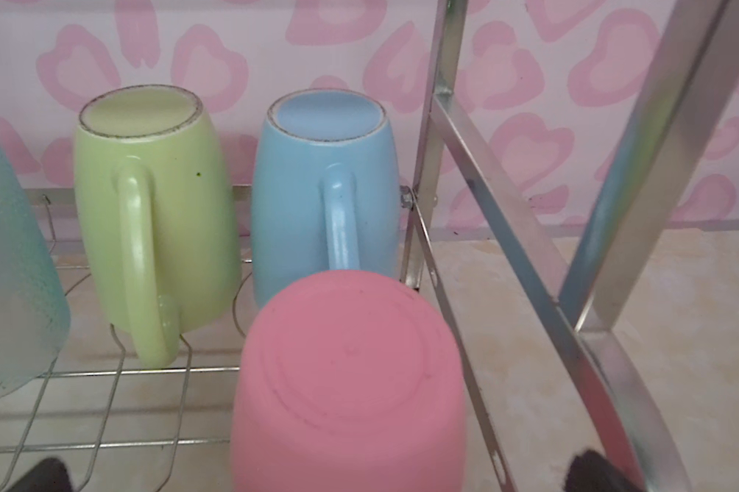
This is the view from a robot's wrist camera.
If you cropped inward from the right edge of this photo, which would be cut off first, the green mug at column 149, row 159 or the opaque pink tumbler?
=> the opaque pink tumbler
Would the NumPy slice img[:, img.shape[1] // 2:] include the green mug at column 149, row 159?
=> no
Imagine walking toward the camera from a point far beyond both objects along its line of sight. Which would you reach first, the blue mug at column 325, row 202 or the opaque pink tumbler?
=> the blue mug
